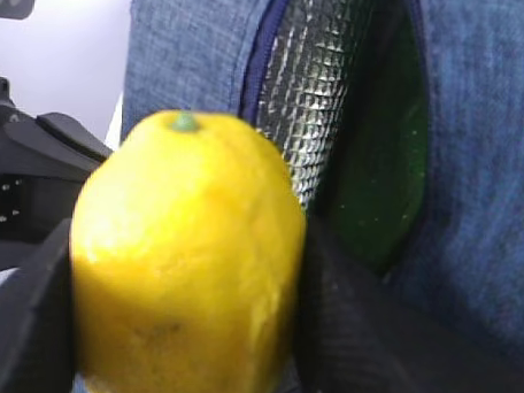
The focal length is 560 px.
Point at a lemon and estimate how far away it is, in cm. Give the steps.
Position in the image: (189, 228)
Edge pixels: (72, 273), (297, 273)
Apparent size = 297 - 72 = 225 px
Actual size ≈ 4.0 cm
Depth = focal length × actual size / apparent size = 560 × 4.0 / 225 = 10.0 cm
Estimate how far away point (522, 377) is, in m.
0.07
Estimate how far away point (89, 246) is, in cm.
9.6
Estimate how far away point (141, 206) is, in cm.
9.5
